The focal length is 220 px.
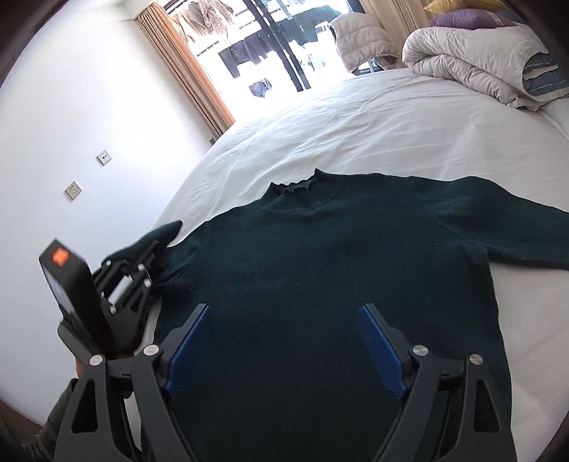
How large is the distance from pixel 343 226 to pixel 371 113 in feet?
1.585

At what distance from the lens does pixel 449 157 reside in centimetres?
28.6

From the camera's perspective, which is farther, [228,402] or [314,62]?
[314,62]

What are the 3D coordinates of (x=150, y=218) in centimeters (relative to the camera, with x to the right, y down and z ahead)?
(-98.7, -21.5, 139.8)

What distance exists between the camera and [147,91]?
1313mm

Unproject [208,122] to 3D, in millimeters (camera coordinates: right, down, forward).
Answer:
(-878, -1456, 2124)

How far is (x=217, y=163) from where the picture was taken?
0.753 meters

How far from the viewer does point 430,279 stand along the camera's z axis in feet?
0.607

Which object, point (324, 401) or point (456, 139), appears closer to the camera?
point (324, 401)

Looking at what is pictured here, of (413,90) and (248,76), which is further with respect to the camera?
(248,76)

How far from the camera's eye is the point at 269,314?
241mm

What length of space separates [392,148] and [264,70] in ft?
11.542

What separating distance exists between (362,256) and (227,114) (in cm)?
253.7

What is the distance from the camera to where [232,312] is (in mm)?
263

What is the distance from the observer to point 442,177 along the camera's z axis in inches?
10.49

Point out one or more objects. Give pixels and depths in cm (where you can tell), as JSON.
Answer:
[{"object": "white wall", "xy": [71, 106]}, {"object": "puffy pale jacket", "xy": [359, 38]}, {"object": "tall window", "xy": [270, 46]}, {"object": "tan curtain", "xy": [185, 67]}, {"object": "wide bed", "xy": [373, 117], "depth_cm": 49.5}]

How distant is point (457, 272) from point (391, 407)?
0.483 feet

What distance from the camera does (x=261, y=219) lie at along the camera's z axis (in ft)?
1.174
